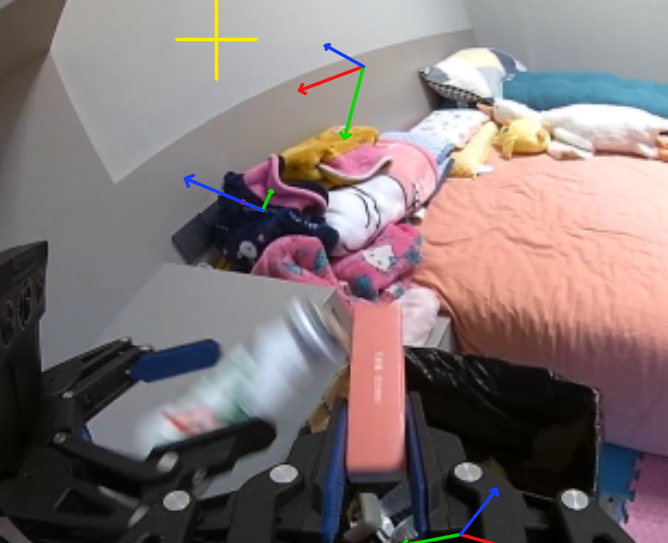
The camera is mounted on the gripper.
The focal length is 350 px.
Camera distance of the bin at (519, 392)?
33.1 centimeters
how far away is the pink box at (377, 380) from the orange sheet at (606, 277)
75.2 centimeters
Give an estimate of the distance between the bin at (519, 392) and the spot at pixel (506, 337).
37.1 centimeters
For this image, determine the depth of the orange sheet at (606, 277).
59.7 centimeters
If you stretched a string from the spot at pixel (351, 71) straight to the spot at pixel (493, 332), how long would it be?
100.5 centimeters
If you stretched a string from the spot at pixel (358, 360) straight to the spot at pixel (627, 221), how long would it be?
96.7 centimeters
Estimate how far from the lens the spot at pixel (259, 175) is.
69.0 centimeters
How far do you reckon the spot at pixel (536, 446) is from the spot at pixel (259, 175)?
68.3 centimeters
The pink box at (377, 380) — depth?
11.1 centimeters
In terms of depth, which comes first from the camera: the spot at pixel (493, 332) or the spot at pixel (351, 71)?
The spot at pixel (493, 332)
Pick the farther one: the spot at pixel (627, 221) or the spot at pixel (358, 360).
The spot at pixel (627, 221)
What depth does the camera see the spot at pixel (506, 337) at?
66.6 centimeters
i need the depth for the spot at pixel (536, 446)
37.5 centimeters
